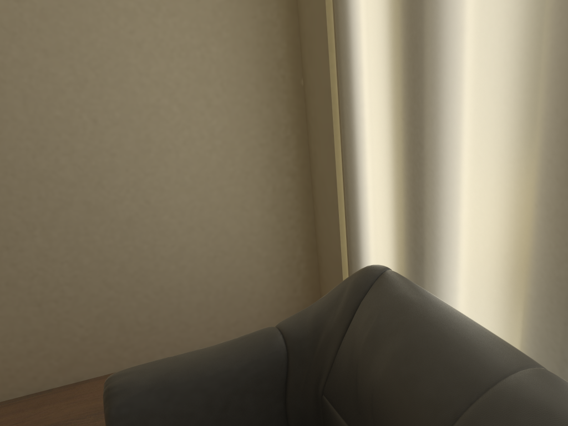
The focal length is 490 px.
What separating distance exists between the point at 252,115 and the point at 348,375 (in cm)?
147

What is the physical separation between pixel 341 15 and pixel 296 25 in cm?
54

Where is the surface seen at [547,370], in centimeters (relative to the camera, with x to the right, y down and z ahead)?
(49, 29, 91)

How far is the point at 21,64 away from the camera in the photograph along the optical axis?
202 centimetres

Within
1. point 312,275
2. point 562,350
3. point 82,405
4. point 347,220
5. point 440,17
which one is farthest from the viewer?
point 312,275

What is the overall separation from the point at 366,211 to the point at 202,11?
1142 millimetres

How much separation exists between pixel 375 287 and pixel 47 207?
1579mm

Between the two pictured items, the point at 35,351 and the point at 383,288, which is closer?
the point at 383,288

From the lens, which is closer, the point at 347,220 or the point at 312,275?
the point at 347,220

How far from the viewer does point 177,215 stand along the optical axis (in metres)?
2.40

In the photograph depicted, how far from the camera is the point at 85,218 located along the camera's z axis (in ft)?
7.46

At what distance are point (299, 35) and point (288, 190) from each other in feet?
2.47

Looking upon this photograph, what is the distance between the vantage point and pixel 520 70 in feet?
3.42

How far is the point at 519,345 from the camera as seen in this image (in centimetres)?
121

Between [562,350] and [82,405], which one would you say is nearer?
[562,350]

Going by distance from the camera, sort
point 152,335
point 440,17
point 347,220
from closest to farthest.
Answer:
point 440,17 < point 347,220 < point 152,335

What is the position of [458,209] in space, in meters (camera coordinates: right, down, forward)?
(0.48, -0.01, 1.34)

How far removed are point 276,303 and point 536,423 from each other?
1.98 metres

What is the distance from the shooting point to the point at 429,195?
1470 mm

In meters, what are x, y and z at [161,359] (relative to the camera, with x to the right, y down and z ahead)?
(-0.38, 0.46, 1.53)

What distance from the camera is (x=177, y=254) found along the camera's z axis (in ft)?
8.06

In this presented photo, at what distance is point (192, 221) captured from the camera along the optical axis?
243 cm

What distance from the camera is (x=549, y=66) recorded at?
970mm
